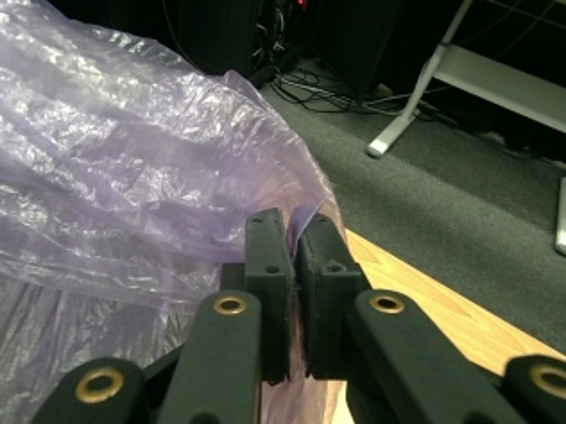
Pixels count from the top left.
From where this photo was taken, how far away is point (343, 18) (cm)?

167.9 centimetres

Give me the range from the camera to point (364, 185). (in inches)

59.8 inches

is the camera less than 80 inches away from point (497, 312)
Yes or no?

yes

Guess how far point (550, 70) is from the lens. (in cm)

165.7 centimetres

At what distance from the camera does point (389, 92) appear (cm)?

190.1 centimetres

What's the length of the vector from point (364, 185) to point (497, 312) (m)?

0.602 metres

